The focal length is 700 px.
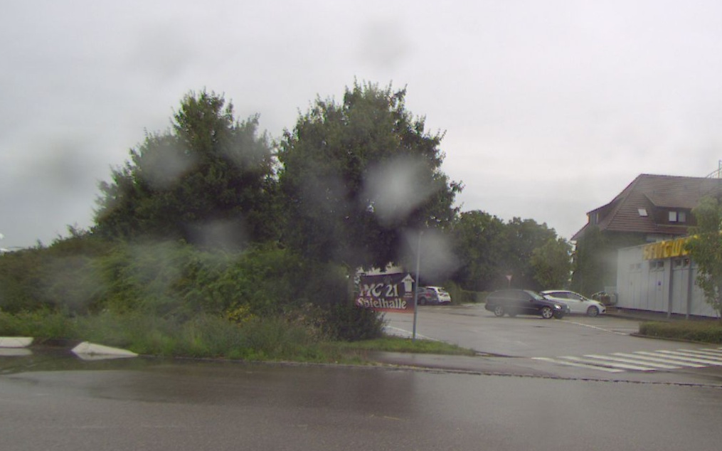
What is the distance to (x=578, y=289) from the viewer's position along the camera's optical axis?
49.5m

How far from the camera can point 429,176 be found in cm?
1704

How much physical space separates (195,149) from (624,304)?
3046 cm

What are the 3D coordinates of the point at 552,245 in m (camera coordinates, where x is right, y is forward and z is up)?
(11.97, 43.07, -1.17)

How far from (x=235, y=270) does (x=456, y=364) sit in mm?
8256

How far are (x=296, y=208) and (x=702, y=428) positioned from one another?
11.7 meters

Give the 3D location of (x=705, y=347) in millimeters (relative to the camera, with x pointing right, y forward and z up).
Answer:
(8136, 15826, -2752)

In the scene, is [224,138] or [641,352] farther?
[224,138]

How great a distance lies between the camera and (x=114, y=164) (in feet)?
99.2

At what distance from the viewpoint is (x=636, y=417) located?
7.22m

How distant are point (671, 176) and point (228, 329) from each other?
6039 cm

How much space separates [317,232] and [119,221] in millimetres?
14903

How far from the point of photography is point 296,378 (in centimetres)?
1357

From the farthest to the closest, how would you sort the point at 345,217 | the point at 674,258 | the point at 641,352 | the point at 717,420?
the point at 674,258, the point at 345,217, the point at 641,352, the point at 717,420

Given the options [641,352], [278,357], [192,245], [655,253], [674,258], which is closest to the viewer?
[278,357]

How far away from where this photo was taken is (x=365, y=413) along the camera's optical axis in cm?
1665

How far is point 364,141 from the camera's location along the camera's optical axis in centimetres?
1682

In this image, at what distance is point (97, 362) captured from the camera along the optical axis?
1376 cm

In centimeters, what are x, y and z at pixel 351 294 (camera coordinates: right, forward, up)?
(-25, 1780, -170)

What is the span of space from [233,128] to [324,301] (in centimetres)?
687

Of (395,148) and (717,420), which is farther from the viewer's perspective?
(395,148)

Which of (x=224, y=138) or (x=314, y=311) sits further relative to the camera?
(x=224, y=138)

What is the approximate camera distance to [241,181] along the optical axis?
2093 cm
